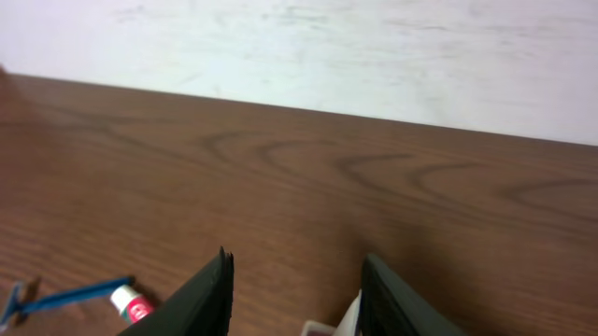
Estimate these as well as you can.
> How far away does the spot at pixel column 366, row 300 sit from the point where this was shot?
Approximately 8.7 centimeters.
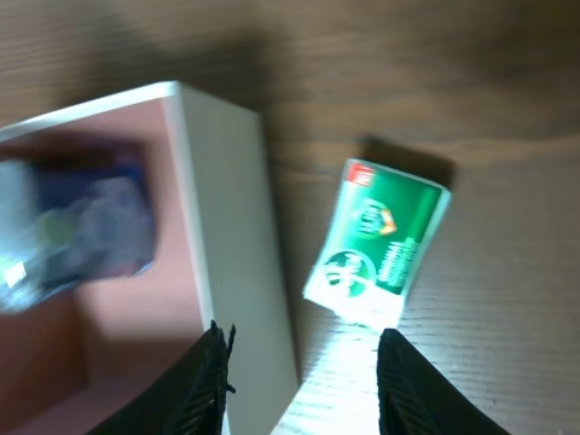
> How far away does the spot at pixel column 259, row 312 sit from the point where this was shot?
Approximately 22.6 centimeters.
